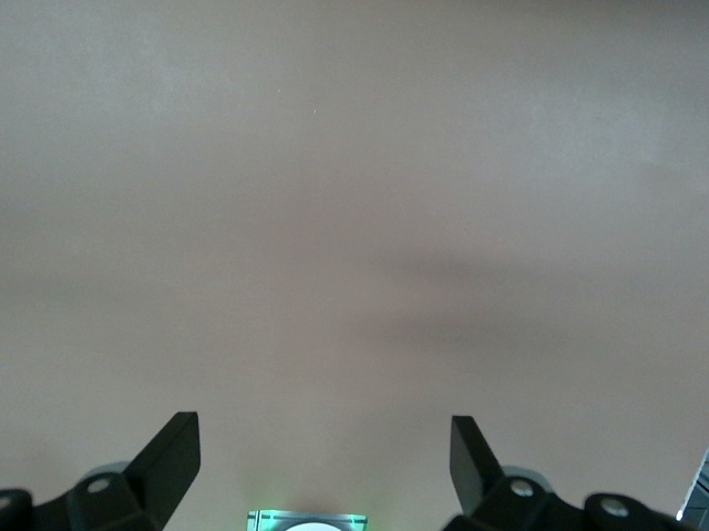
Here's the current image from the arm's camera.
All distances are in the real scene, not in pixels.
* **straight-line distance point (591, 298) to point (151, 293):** 63.9 centimetres
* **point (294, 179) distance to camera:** 55.8 centimetres
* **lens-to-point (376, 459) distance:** 69.0 centimetres
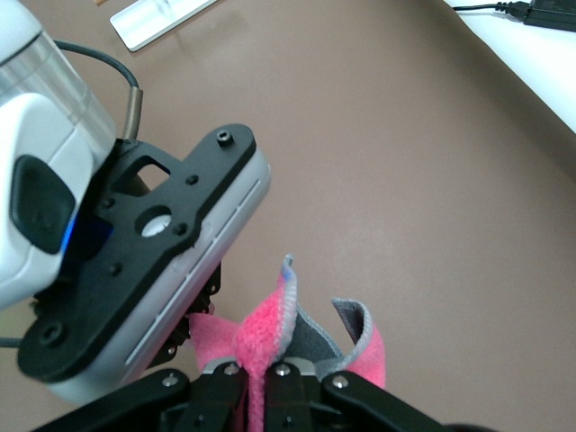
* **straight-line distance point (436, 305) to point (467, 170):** 20.5 centimetres
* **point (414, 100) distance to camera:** 56.0 centimetres
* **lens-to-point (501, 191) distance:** 49.5 centimetres
